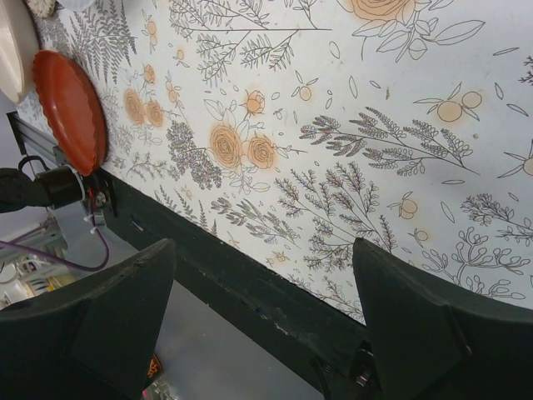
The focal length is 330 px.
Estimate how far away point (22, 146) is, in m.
0.732
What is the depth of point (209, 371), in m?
0.518
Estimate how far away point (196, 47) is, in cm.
26.7
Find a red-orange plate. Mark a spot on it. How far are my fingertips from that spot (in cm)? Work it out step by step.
Where the fingertips would meet: at (263, 245), depth ≈ 14.9 cm
Red-orange plate: at (69, 100), depth ≈ 47.1 cm
Ahead = object depth - fingertip depth = 47.1 - 14.9 = 32.2 cm
Right of the fingertips ≈ -28.5 cm
Down from the fingertips ≈ -16.9 cm
Total distance = sqrt(ahead^2 + right^2 + down^2) = sqrt(32.2^2 + (-28.5)^2 + (-16.9)^2) = 46.2 cm
